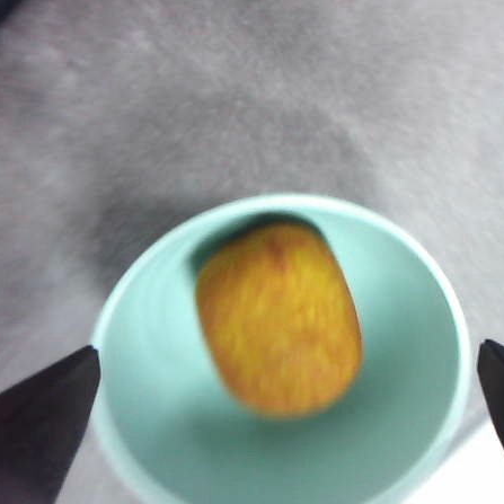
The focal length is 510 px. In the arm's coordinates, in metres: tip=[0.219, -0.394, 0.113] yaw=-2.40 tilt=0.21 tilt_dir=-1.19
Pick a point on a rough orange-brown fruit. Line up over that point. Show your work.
Rough orange-brown fruit: at (280, 318)
Going straight down, the gripper lands at: (284, 301)
Error right in the image ~ -0.001 m
Error up in the image ~ -0.006 m
Image right, in the arm's axes = (cos(yaw), sin(yaw)) = (cos(-2.40), sin(-2.40)) = (-0.737, -0.675)
Image up, in the arm's axes = (-sin(yaw), cos(yaw)) = (0.675, -0.737)
Move = error right * image right + error up * image up = -0.001 * (-0.737, -0.675) + (-0.006) * (0.675, -0.737) = (-0.003, 0.005) m
Goal = tip + move = (0.219, -0.394) + (-0.003, 0.005) = (0.216, -0.389) m
Length of the move = sqrt((-0.003)**2 + 0.005**2) = 0.006 m
Already lined up (within 0.02 m)? 0.006 < 0.02, so yes
